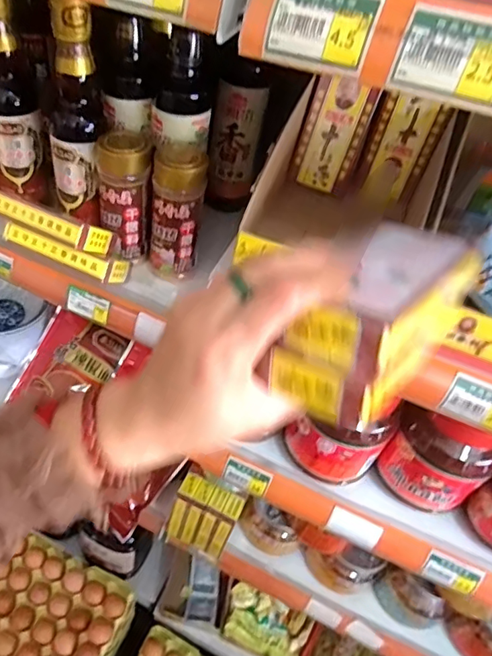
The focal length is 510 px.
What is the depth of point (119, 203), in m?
0.48
